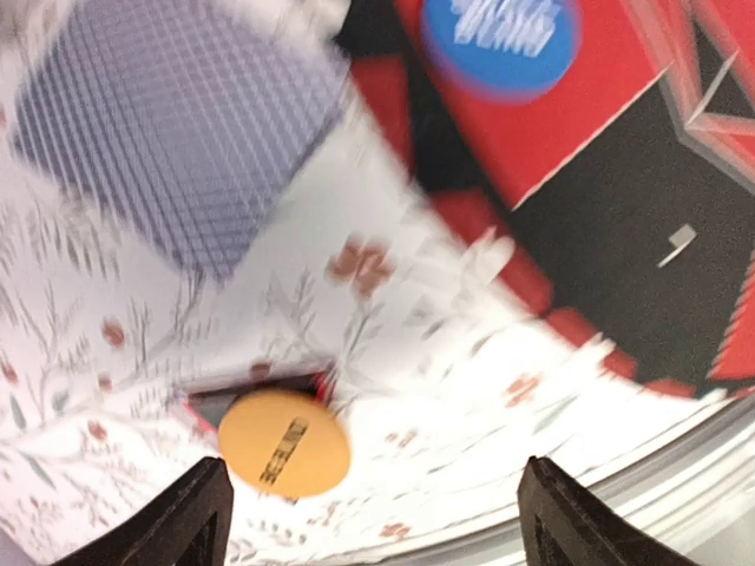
### L/R offset to the blue button from the tips?
A. right: 40 millimetres
B. left: 40 millimetres
A. right: 40 millimetres

### After going 95 millimetres forward, am I still short of the blue button?
A. No
B. Yes
A. No

### In the gripper's own coordinates, how far up or down is the blue button from its approach axis?
A. up: 105 millimetres
B. down: 105 millimetres
A. up: 105 millimetres

